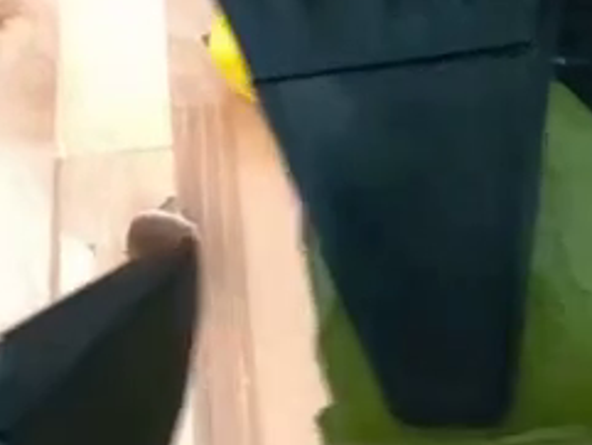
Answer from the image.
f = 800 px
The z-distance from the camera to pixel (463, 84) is 7.4 cm.
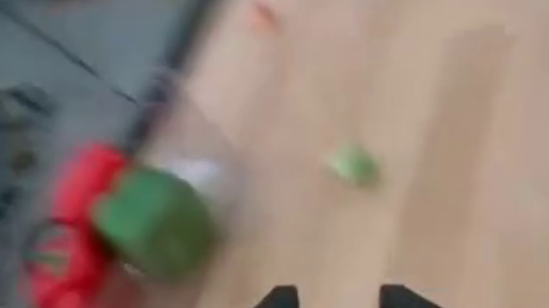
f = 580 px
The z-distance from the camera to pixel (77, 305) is 38.9 cm.
